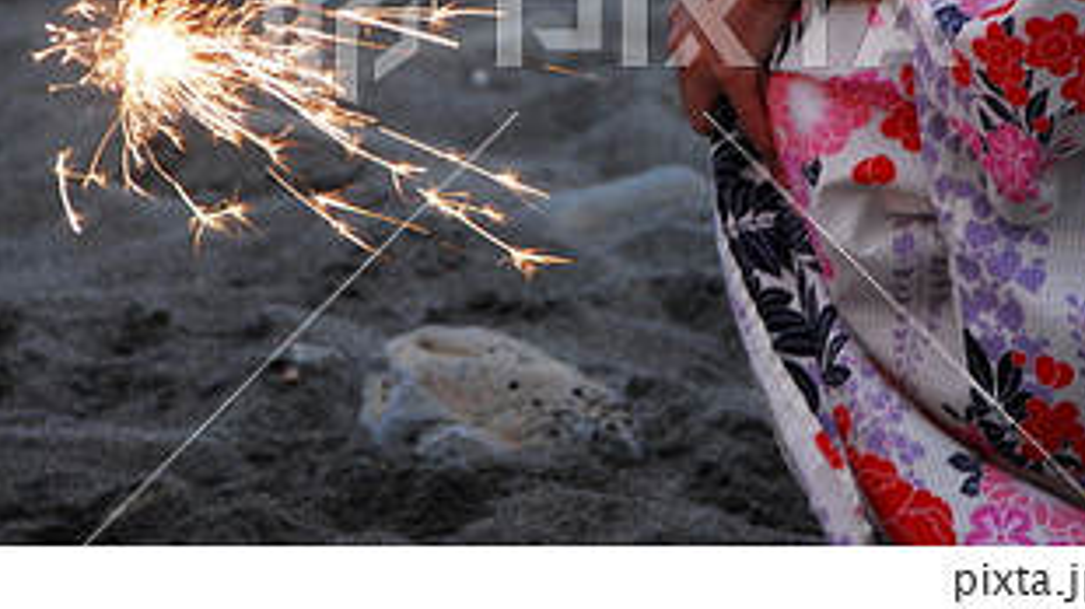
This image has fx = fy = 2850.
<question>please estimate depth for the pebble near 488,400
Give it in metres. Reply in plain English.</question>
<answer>1.72 m from the camera.</answer>
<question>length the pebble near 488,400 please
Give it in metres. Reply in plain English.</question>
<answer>0.16 m or so.</answer>
